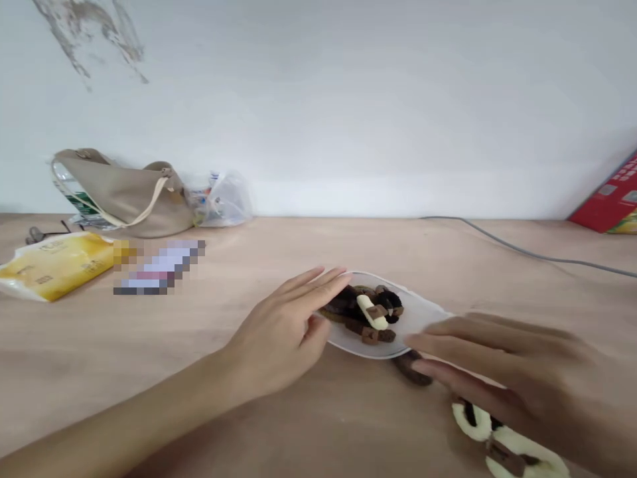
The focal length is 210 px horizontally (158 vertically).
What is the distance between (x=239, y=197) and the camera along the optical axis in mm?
498

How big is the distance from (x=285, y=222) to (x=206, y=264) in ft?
0.780

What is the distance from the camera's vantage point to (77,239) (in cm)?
35.8

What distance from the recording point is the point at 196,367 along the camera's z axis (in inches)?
5.68

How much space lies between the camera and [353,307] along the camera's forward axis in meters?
0.258

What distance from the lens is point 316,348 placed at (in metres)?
0.153

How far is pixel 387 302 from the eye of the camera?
27.6cm

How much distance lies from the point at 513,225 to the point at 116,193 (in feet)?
3.001

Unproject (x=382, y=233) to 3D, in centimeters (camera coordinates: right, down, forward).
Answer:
(14.7, -1.6, 49.8)

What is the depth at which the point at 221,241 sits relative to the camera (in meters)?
0.457

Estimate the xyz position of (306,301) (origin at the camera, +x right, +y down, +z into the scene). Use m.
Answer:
(-0.010, 0.065, 0.164)

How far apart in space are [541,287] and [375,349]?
1.071 ft

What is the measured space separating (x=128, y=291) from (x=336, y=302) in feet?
1.181

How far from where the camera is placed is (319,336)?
0.529 ft

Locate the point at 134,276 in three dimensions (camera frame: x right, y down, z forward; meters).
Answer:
(-0.326, 0.088, 0.356)

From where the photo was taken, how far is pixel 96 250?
1.187ft
